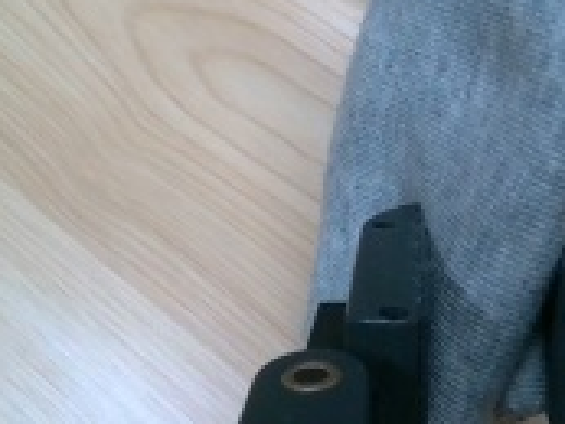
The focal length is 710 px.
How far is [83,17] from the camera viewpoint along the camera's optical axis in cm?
17.6

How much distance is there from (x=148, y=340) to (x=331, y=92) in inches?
2.43

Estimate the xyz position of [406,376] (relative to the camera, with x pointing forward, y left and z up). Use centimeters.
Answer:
(7.2, -1.3, -1.7)

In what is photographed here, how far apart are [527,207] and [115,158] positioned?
104mm

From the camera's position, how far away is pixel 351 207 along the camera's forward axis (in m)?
0.098

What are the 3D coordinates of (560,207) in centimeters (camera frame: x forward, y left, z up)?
(7.6, -3.1, 0.1)

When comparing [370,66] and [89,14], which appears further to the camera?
[89,14]

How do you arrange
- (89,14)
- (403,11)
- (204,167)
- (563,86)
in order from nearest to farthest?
1. (563,86)
2. (403,11)
3. (204,167)
4. (89,14)

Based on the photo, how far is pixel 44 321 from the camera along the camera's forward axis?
5.97 inches

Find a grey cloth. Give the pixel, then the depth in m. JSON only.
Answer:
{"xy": [533, 99], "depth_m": 0.073}

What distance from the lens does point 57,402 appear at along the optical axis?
145 millimetres

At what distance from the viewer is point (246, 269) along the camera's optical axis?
0.143m

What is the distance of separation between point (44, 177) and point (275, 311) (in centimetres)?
6.1

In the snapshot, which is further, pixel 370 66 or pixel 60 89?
pixel 60 89

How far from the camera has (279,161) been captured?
5.85 inches

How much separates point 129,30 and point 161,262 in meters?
0.056

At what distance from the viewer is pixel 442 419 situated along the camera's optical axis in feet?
0.288

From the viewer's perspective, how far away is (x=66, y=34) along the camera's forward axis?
176 mm
